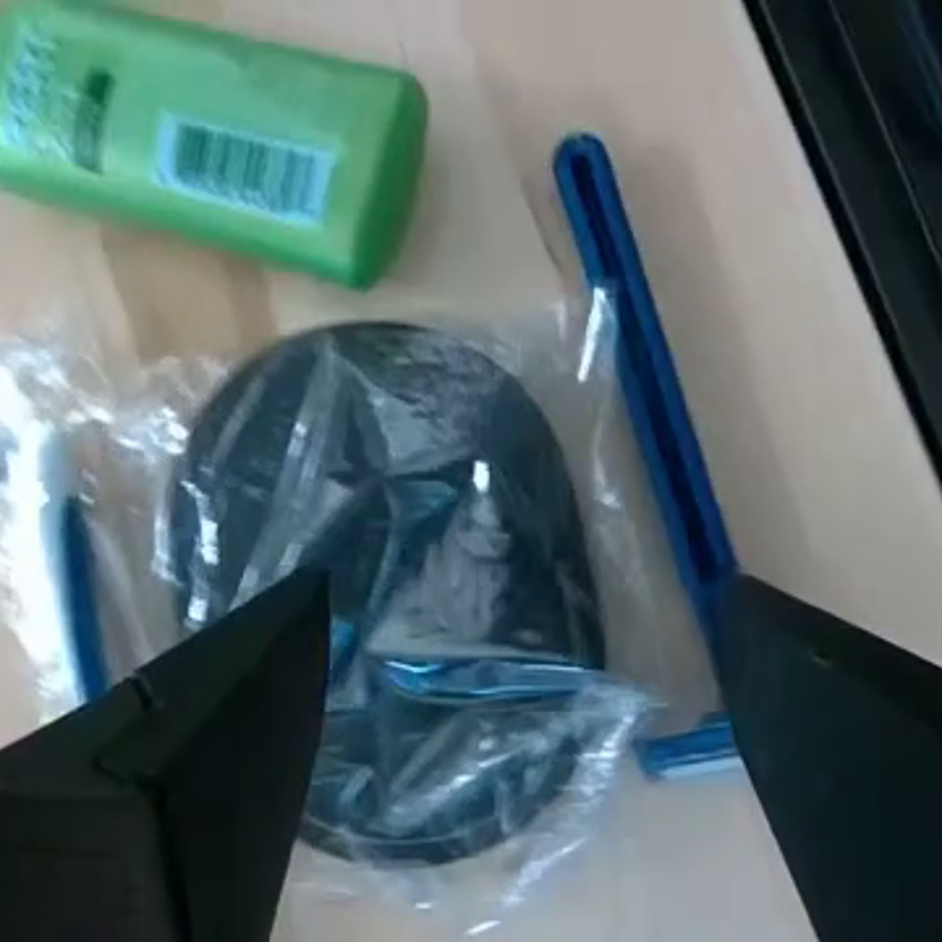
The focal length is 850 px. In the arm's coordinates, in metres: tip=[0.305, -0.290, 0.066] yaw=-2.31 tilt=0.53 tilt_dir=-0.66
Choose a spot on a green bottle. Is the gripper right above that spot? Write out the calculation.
Green bottle: at (166, 145)
Where the gripper would land: (512, 628)
Error right in the picture ≈ -0.061 m
Error up in the picture ≈ 0.084 m
Picture right, in the arm's axes = (cos(yaw), sin(yaw)) = (cos(-2.31), sin(-2.31)) = (-0.674, -0.739)
Picture up, in the arm's axes = (-sin(yaw), cos(yaw)) = (0.739, -0.674)
Move = error right × picture right + error up × picture up = -0.061 × (-0.674, -0.739) + 0.084 × (0.739, -0.674) = (0.103, -0.012) m
Goal = tip + move = (0.305, -0.290) + (0.103, -0.012) = (0.408, -0.302) m
Length of the move = √(0.103² + (-0.012)²) = 0.104 m
Lined up (within 0.02 m)? 0.104 ≥ 0.02, so no
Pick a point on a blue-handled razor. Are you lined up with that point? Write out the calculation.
Blue-handled razor: at (658, 399)
Where the gripper would land: (512, 628)
Error right in the picture ≈ 0.029 m
Error up in the picture ≈ 0.043 m
Picture right, in the arm's axes = (cos(yaw), sin(yaw)) = (cos(-2.31), sin(-2.31)) = (-0.674, -0.739)
Picture up, in the arm's axes = (-sin(yaw), cos(yaw)) = (0.739, -0.674)
Move = error right × picture right + error up × picture up = 0.029 × (-0.674, -0.739) + 0.043 × (0.739, -0.674) = (0.012, -0.050) m
Goal = tip + move = (0.305, -0.290) + (0.012, -0.050) = (0.317, -0.340) m
Length of the move = √(0.012² + (-0.050)²) = 0.051 m
Lined up (within 0.02 m)? 0.051 ≥ 0.02, so no
